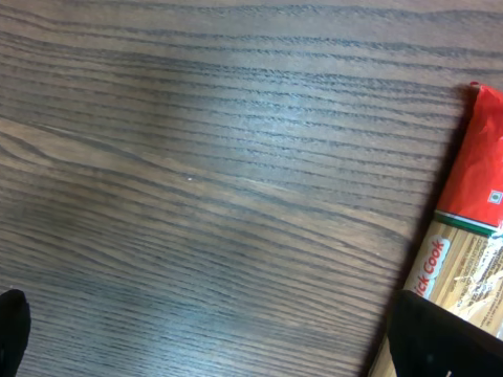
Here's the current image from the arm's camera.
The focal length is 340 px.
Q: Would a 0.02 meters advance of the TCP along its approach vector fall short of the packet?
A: Yep
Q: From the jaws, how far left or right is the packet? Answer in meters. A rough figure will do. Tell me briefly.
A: Laterally, the packet lies away from the gripper tips by 0.13 meters right.
